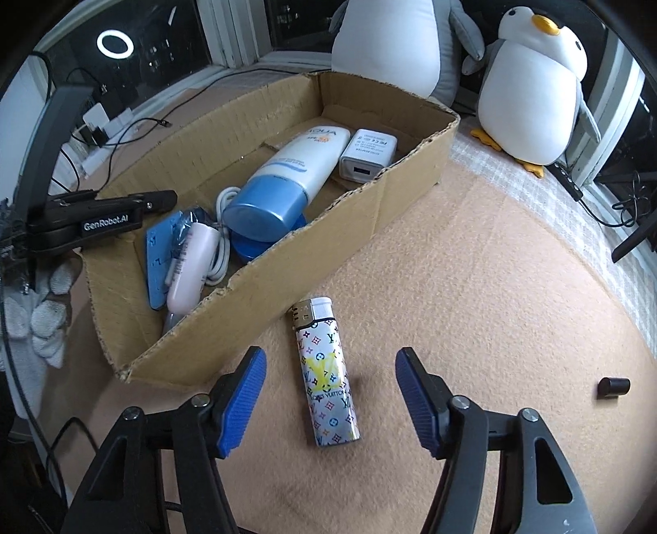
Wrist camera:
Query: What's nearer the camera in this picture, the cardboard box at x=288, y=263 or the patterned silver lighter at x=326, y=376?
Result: the cardboard box
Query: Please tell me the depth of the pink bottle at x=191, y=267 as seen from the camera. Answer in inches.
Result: 5.1 in
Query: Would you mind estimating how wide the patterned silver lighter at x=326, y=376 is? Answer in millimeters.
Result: 23 mm
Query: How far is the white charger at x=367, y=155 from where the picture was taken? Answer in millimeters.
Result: 165 mm
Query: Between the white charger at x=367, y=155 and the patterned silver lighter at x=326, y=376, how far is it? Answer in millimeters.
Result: 149 mm
